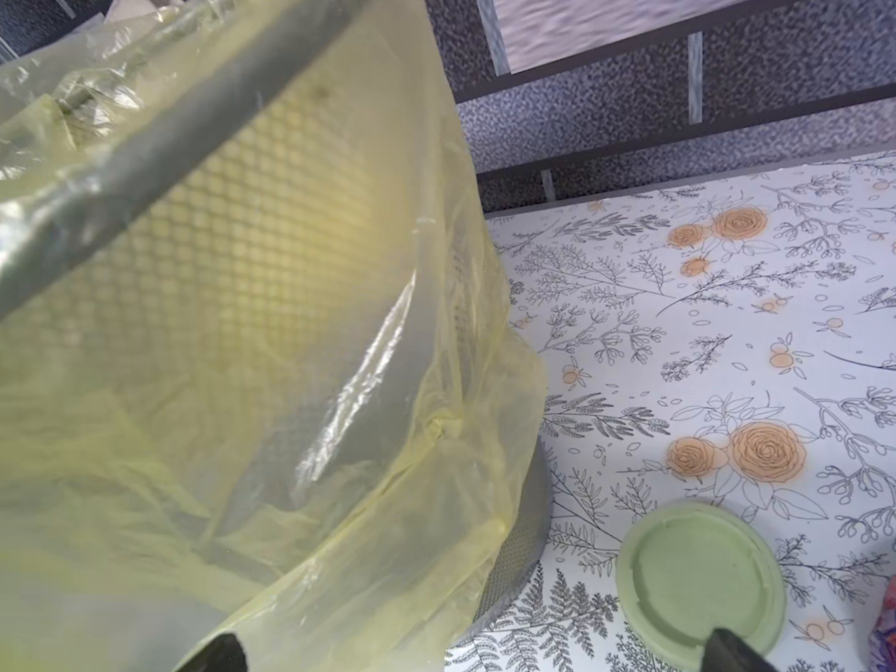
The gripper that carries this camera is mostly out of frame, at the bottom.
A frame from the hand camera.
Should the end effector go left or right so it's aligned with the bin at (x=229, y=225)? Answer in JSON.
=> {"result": "left"}
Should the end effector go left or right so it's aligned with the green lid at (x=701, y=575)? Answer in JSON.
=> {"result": "right"}
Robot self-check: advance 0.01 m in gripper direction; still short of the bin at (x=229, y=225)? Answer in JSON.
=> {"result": true}
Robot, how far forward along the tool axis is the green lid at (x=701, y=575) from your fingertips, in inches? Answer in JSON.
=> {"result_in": 4.6}
